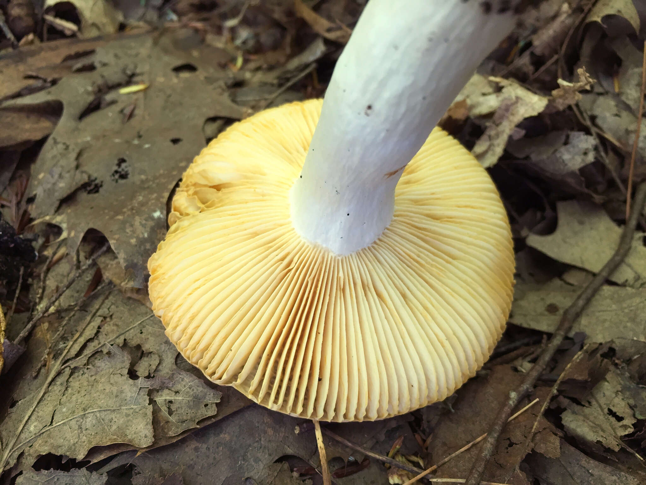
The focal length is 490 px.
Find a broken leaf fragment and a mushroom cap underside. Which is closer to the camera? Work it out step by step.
Broken leaf fragment: at (121, 151), depth ≈ 14.9 cm
Mushroom cap underside: at (326, 296), depth ≈ 10.5 cm
Compare the depths: 10.5 < 14.9
Closer: mushroom cap underside
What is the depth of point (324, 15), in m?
0.185
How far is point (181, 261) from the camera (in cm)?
10.7
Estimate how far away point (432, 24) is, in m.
0.072
